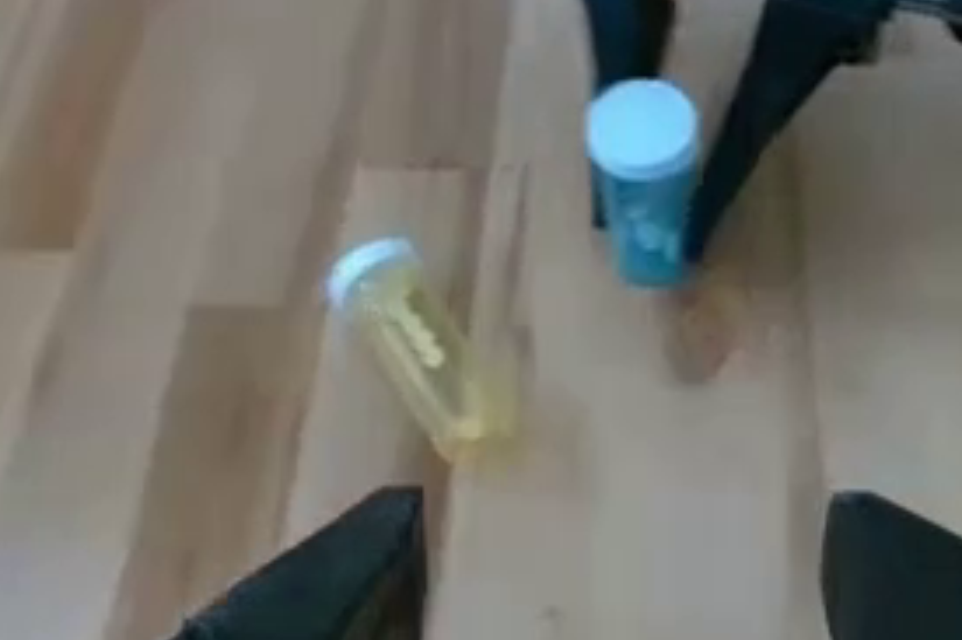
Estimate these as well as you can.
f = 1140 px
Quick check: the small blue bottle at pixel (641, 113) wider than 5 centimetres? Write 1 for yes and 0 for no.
0
